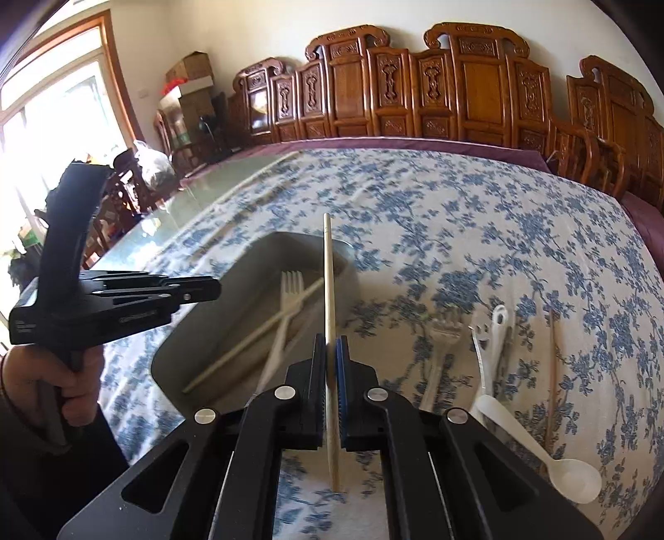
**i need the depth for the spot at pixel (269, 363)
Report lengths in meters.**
About 0.222 m

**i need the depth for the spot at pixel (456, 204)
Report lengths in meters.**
About 0.360 m

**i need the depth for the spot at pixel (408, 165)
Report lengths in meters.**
About 0.502 m

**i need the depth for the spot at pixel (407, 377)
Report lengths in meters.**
About 0.191 m

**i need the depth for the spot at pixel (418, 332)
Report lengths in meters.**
About 0.220 m

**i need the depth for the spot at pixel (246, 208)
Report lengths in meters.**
About 0.486 m

